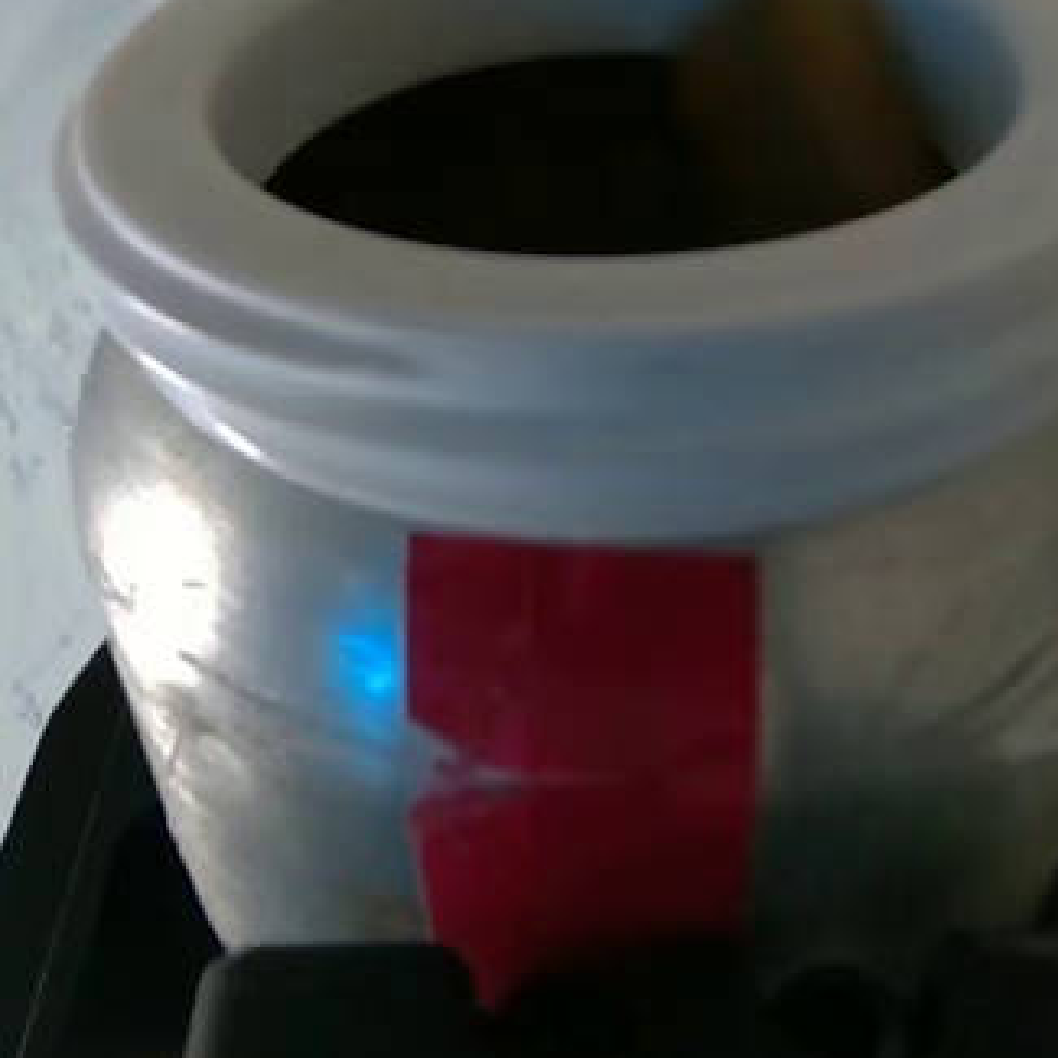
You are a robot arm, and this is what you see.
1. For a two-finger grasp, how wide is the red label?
1.4 cm
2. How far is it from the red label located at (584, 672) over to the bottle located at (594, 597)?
0.3 cm
